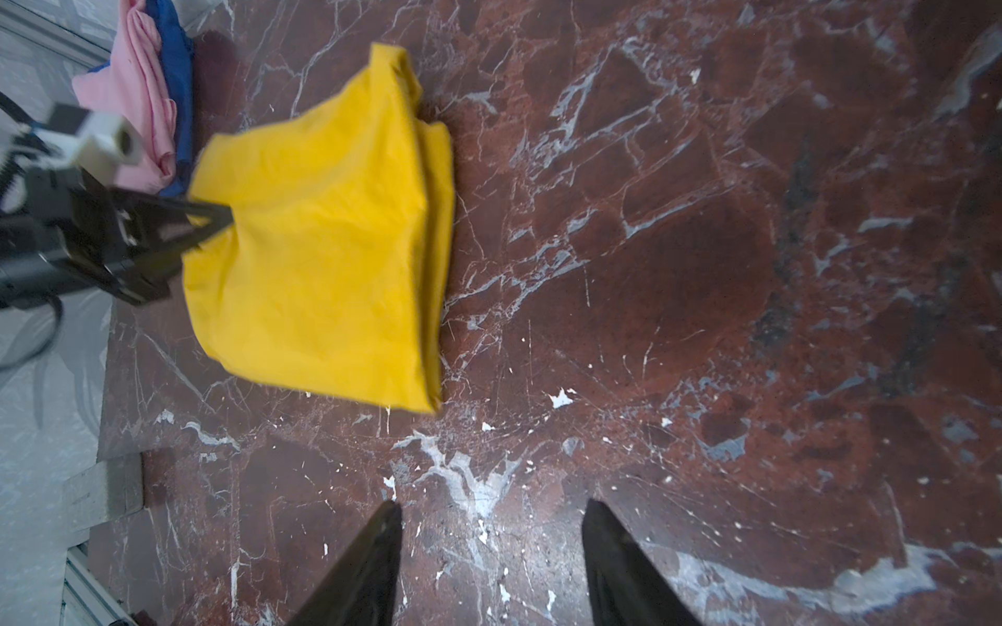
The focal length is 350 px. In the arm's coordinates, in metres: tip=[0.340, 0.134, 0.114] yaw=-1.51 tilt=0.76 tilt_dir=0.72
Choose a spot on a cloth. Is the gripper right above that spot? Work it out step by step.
Cloth: pixel (314, 288)
Where the gripper would land: (585, 436)
Offset right in the picture ≈ -0.181 m
Offset up in the picture ≈ 0.085 m
Picture right, in the arm's axes = (cos(yaw), sin(yaw)) = (cos(-1.51), sin(-1.51)) = (0.061, -0.998)
Picture up, in the arm's axes = (-sin(yaw), cos(yaw)) = (0.998, 0.061)
Move = offset right · picture right + offset up · picture up = -0.181 · (0.061, -0.998) + 0.085 · (0.998, 0.061) = (0.074, 0.186) m
Target = tip + move = (0.340, 0.134) + (0.074, 0.186) = (0.414, 0.320) m
Distance to move = √(0.074² + 0.186²) = 0.200 m
Lined up (within 0.02 m)? 0.200 ≥ 0.02, so no
